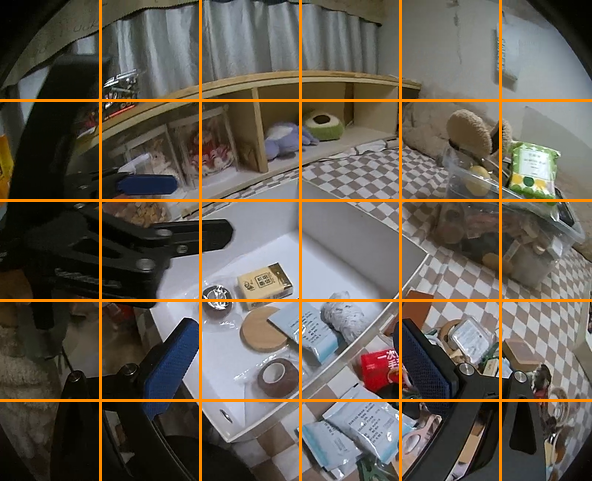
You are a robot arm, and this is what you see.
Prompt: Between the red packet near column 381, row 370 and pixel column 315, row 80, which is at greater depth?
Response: Pixel column 315, row 80

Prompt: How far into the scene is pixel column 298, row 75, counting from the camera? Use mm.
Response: Roughly 477 mm

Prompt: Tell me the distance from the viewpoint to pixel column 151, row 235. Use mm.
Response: Roughly 87 mm

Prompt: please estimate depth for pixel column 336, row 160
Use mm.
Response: Roughly 711 mm

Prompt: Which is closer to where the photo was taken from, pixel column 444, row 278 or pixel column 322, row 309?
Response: Pixel column 322, row 309

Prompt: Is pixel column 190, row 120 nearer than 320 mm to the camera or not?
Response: No

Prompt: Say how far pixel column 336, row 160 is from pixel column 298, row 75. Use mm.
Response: Roughly 316 mm

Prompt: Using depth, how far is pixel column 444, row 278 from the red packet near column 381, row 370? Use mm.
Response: Roughly 246 mm

